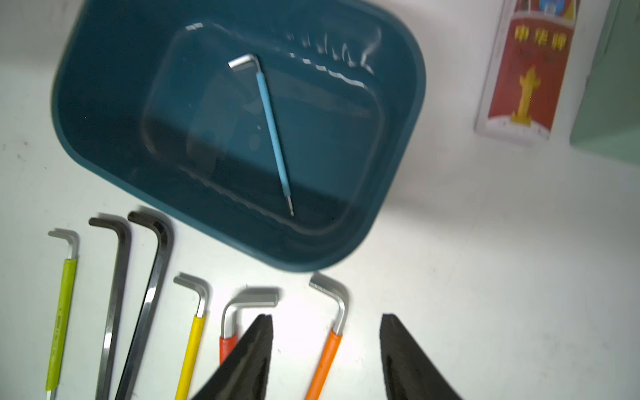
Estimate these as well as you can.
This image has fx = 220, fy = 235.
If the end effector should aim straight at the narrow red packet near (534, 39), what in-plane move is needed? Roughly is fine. right by 175 mm / up by 116 mm
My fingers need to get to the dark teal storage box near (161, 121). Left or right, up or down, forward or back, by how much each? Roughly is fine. left by 157 mm / up by 54 mm / forward by 164 mm
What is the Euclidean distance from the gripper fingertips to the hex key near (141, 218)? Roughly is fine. 211 mm
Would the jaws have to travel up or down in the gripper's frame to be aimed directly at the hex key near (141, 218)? down
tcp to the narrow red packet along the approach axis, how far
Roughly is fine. 158 mm
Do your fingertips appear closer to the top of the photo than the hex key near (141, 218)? no
